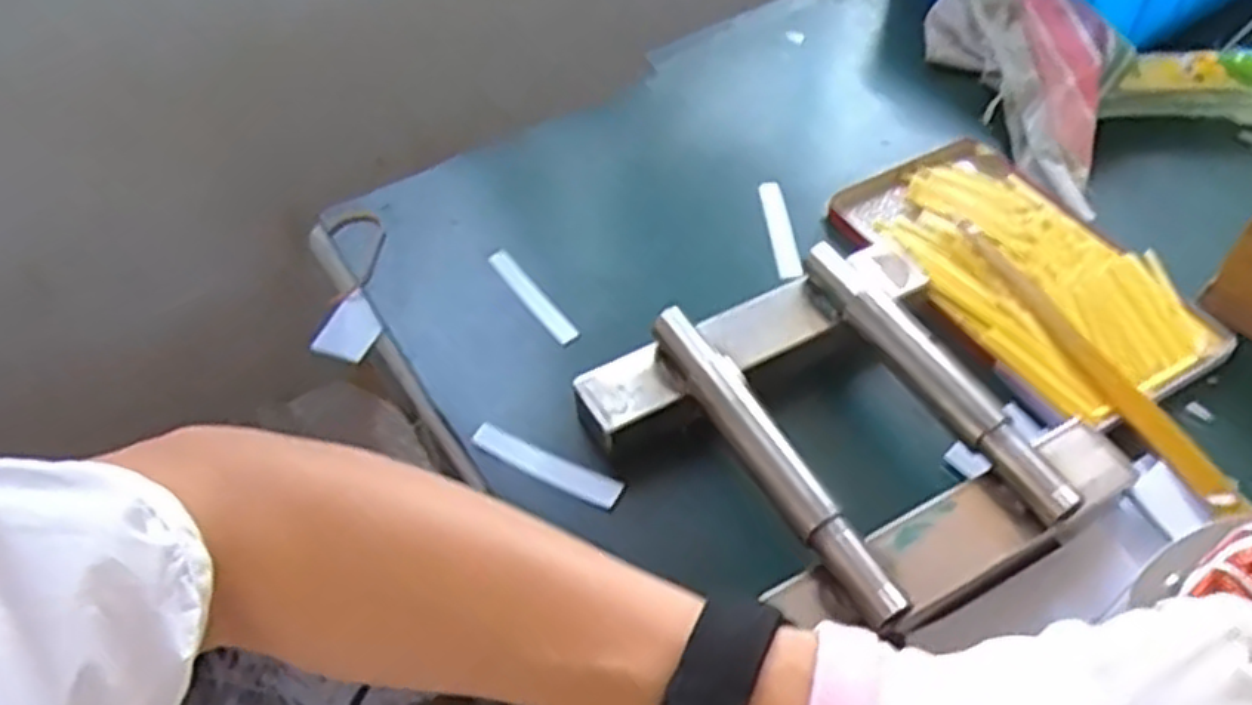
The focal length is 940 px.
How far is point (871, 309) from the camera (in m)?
0.422
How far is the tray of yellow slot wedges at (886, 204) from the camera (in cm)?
52.9
